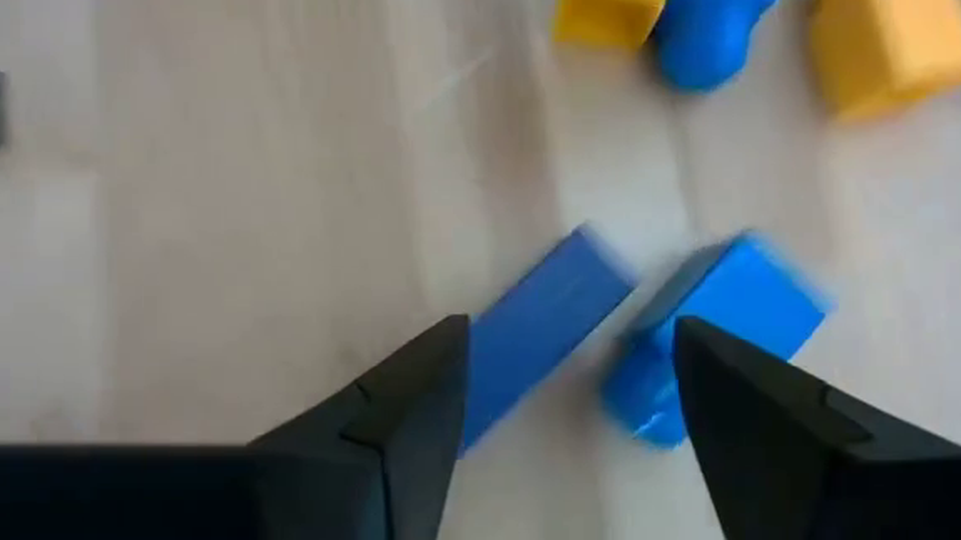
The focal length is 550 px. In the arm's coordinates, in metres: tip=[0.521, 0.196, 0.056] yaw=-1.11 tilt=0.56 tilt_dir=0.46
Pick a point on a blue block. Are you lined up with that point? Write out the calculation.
Blue block: at (530, 330)
Where the gripper would land: (561, 338)
Error right in the image ≈ -0.008 m
Error up in the image ≈ 0.003 m
Image right, in the arm's axes = (cos(yaw), sin(yaw)) = (cos(-1.11), sin(-1.11)) = (0.445, -0.896)
Image up, in the arm's axes = (-sin(yaw), cos(yaw)) = (0.896, 0.445)
Move = error right × image right + error up × image up = -0.008 × (0.445, -0.896) + 0.003 × (0.896, 0.445) = (-0.001, 0.009) m
New position = tip + move = (0.521, 0.196) + (-0.001, 0.009) = (0.520, 0.205) m
Distance to move = √((-0.001)² + 0.009²) = 0.009 m
Lined up (within 0.02 m)? 0.009 < 0.02, so yes
